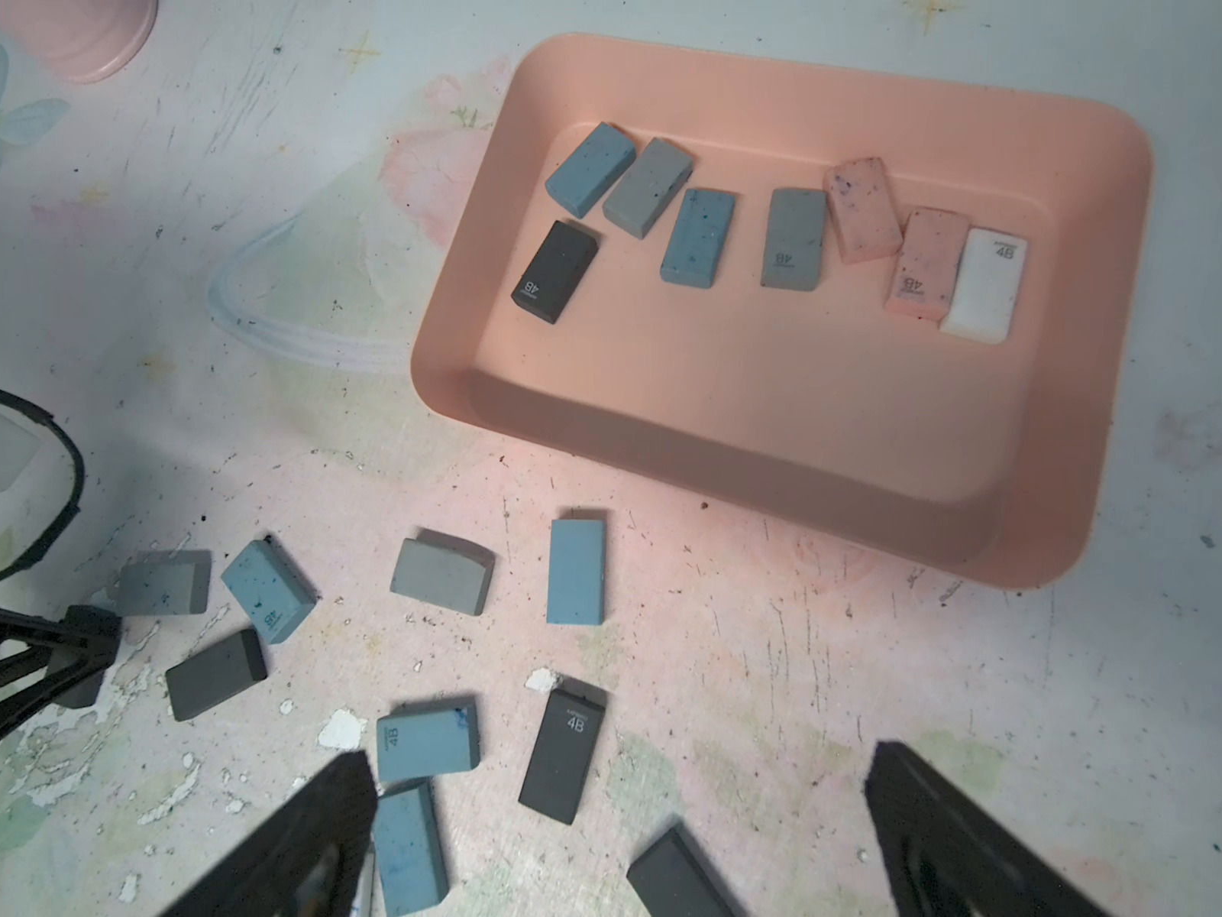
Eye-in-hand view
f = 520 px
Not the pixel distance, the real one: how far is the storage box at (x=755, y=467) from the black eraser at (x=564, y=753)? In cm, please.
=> 14.5 cm
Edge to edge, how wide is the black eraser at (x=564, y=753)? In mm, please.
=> 25 mm
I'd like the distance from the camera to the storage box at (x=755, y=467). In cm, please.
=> 24.0 cm
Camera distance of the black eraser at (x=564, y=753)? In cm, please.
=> 22.1 cm
